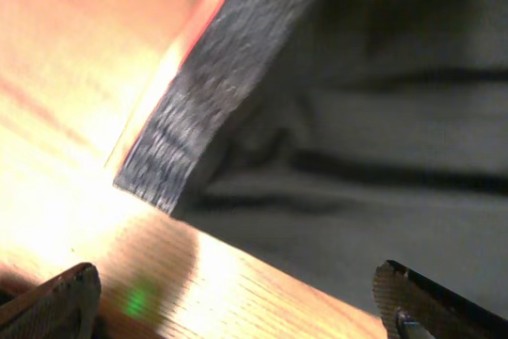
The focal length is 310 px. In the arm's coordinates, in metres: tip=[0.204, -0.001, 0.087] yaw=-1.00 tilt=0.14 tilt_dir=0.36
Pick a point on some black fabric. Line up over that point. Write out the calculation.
Black fabric: at (365, 168)
Spot straight below the gripper: (232, 173)
Error right in the picture ≈ 0.083 m
Error up in the picture ≈ 0.004 m
Picture right, in the arm's axes = (cos(yaw), sin(yaw)) = (cos(-1.00), sin(-1.00)) = (0.540, -0.841)
Picture up, in the arm's axes = (-sin(yaw), cos(yaw)) = (0.841, 0.540)
Move = error right × picture right + error up × picture up = 0.083 × (0.540, -0.841) + 0.004 × (0.841, 0.540) = (0.048, -0.068) m
Target = tip + move = (0.204, -0.001) + (0.048, -0.068) = (0.252, -0.069) m
Distance to move = √(0.048² + (-0.068)²) = 0.083 m
Lined up to begin with (within 0.02 m)? 0.083 ≥ 0.02, so no
